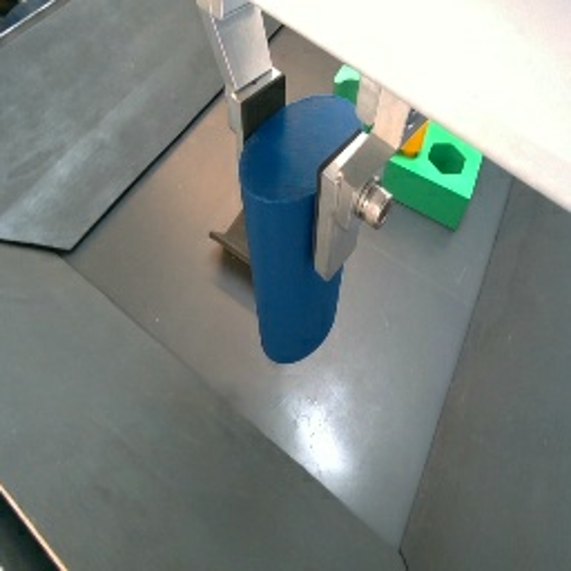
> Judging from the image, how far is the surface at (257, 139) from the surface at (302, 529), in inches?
10.3
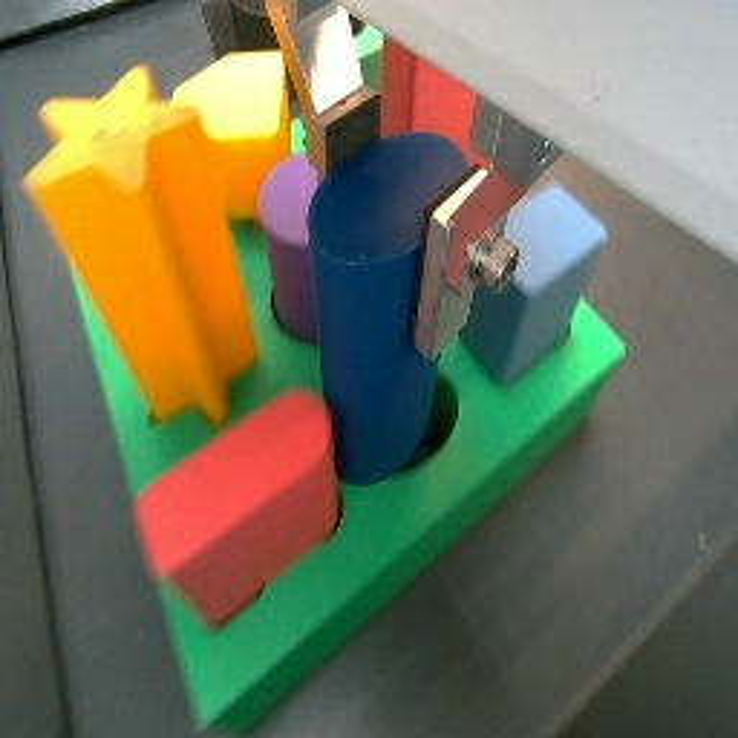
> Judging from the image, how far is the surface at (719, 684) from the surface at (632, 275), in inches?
8.4
